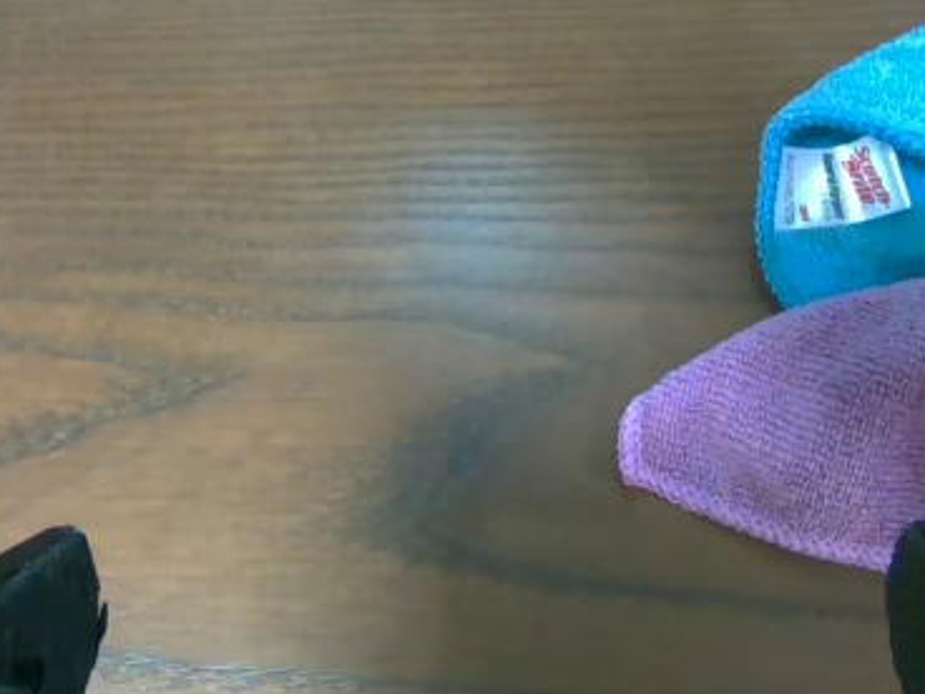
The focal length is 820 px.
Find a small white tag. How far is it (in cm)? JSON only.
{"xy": [843, 187], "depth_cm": 19.9}
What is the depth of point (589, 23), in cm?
23.4
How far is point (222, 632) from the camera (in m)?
0.17
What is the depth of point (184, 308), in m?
0.20
